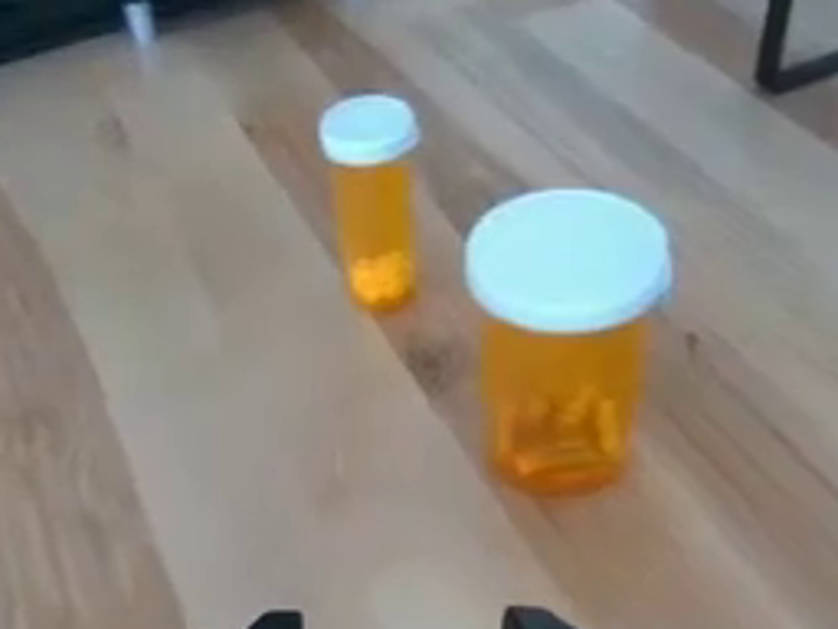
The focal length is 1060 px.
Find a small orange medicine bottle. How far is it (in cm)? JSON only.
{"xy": [564, 250], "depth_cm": 24.1}
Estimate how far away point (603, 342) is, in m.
0.236
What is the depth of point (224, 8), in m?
0.506
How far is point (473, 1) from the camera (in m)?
0.478
